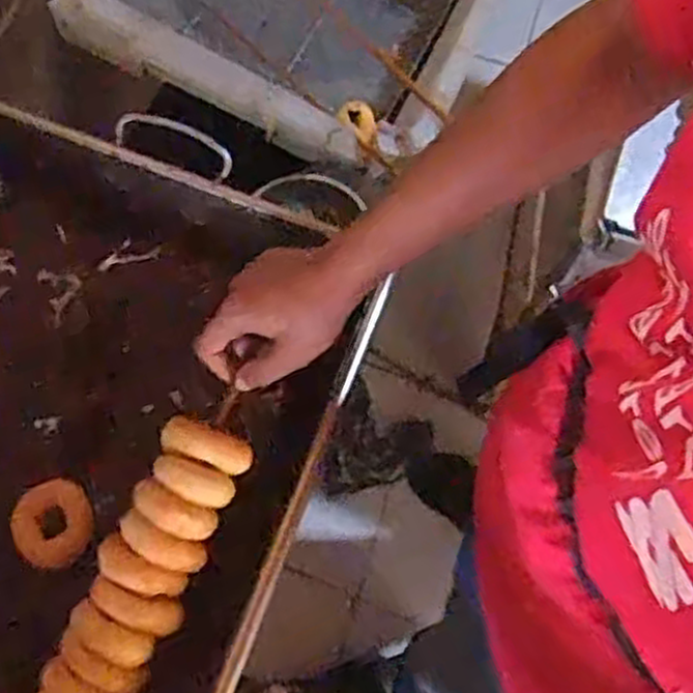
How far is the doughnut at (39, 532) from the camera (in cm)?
73.2
